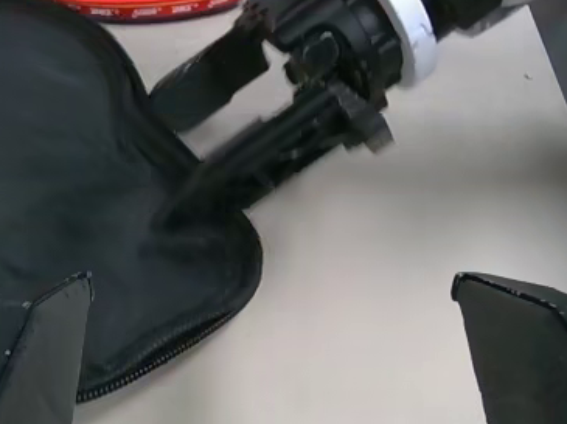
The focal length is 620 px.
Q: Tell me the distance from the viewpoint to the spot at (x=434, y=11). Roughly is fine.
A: 23 centimeters
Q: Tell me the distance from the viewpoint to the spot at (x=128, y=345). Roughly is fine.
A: 20 centimeters
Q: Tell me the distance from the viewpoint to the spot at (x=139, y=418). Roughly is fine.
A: 19 centimeters
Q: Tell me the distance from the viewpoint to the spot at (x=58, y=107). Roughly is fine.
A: 28 centimeters
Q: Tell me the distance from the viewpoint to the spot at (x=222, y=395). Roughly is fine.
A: 20 centimeters
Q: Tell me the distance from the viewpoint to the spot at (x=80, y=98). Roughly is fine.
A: 29 centimeters
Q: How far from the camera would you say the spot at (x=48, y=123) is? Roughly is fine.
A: 27 centimeters
